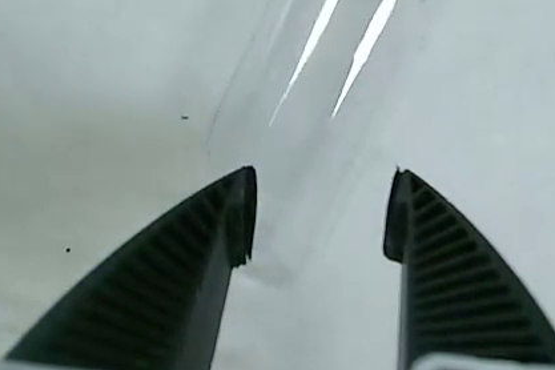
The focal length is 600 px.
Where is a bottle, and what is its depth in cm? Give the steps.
Position in the image: (354, 3)
Edge pixels: (258, 27), (394, 93)
Span in pixels = √((394 - 258)² + (93 - 27)²) = 151 px
Actual span ≈ 4.8 cm
Distance = focal length · actual span / span in pixels = 600 · 4.8 / 151 = 19.1 cm
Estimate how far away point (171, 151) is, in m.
0.19
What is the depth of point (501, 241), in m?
0.20
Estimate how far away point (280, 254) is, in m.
0.19
